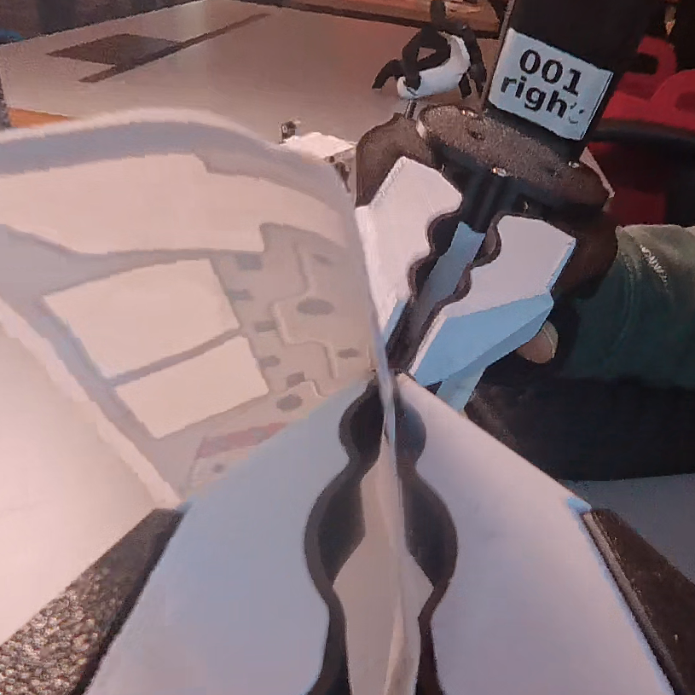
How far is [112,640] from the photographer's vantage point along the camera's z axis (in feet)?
0.24

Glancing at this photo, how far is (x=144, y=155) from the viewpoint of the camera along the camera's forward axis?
0.360 ft

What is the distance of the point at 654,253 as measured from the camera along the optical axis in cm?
38.1

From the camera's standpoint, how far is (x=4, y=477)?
324 millimetres

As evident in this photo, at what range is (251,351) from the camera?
0.13 metres

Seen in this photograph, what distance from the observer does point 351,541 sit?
0.10 m

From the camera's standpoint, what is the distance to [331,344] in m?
0.14

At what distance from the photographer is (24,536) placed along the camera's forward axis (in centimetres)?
29.2

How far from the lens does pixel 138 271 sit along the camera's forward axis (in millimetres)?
112
